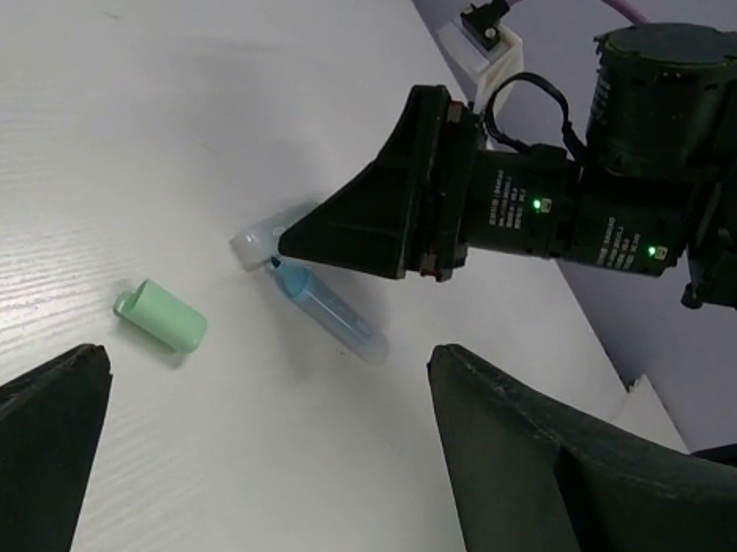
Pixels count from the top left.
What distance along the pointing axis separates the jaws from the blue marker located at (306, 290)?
Moving straight along its axis, the tool tip reaches the level of the blue marker located at (306, 290) after 163 mm.
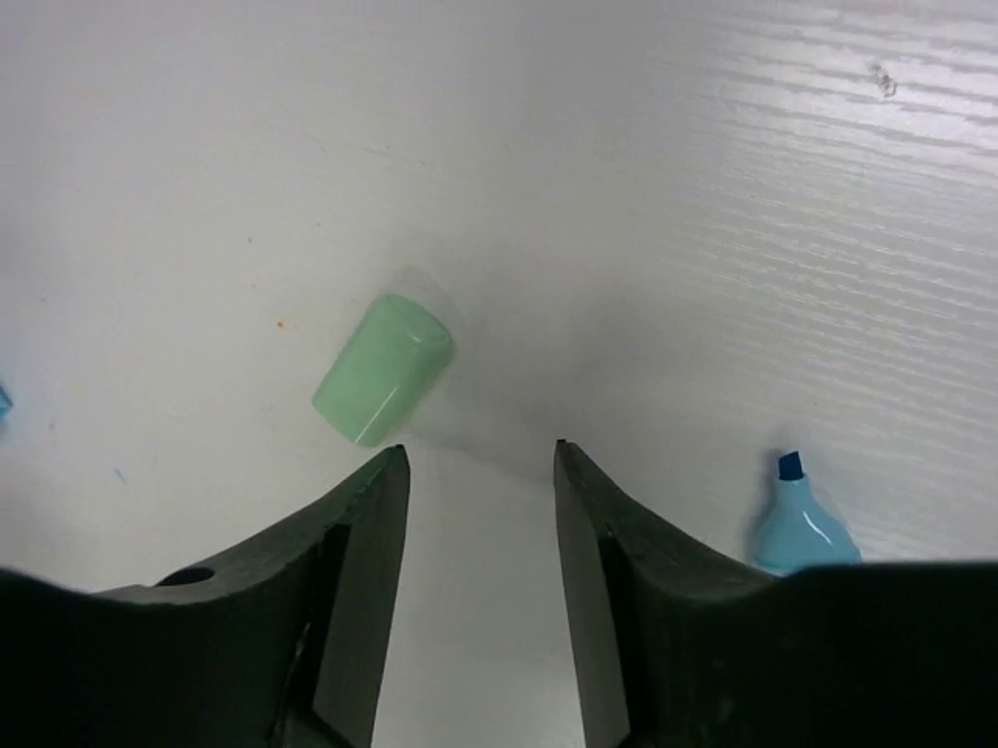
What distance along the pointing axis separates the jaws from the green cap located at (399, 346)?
Moving straight along its axis, the tool tip reaches the level of the green cap located at (399, 346) after 39 mm.
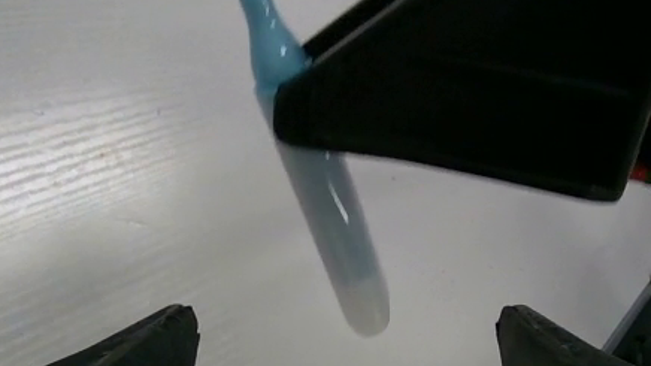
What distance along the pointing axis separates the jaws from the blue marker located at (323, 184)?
Moving straight along its axis, the tool tip reaches the level of the blue marker located at (323, 184) after 21 mm.
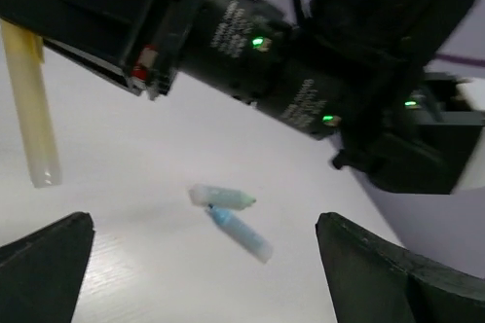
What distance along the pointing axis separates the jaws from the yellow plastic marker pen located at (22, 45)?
Moving straight along its axis, the tool tip reaches the level of the yellow plastic marker pen located at (22, 45) after 108 mm.
